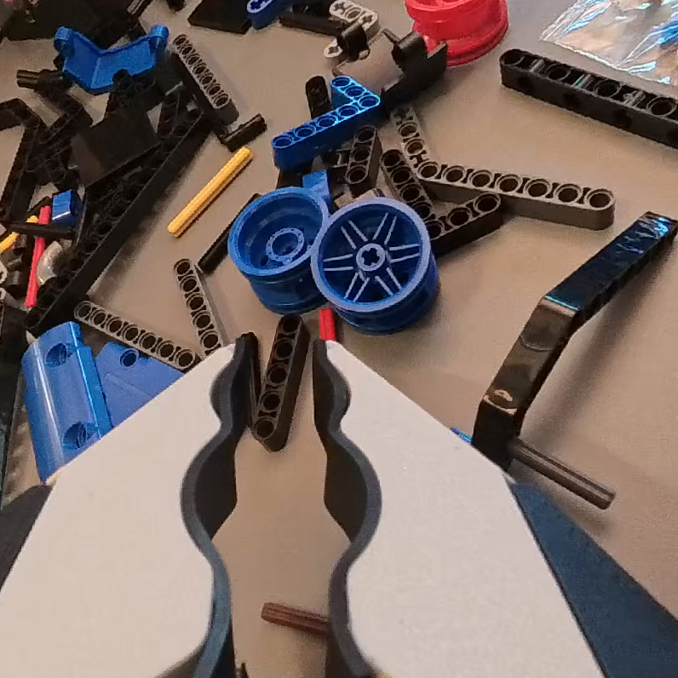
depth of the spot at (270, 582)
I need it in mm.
About 164 millimetres from the camera.

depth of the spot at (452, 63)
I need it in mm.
About 239 millimetres from the camera.

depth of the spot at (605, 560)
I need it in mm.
About 83 millimetres from the camera.

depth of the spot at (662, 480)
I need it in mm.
About 152 millimetres from the camera.

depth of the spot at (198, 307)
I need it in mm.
About 214 millimetres from the camera.

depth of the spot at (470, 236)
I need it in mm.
About 198 millimetres from the camera.

